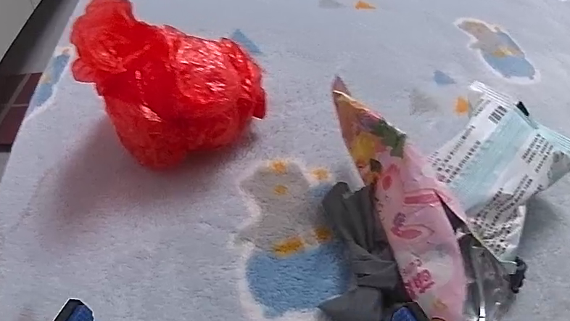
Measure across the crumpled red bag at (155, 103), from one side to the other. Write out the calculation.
Physical size ≈ 6.6 cm
Opposite edges: (134, 157), (183, 32)
Size in the image = √((183 − 134)² + (157 − 32)²) = 134 px
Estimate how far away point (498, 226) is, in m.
0.166
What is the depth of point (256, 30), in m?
0.308
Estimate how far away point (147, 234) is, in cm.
19.9
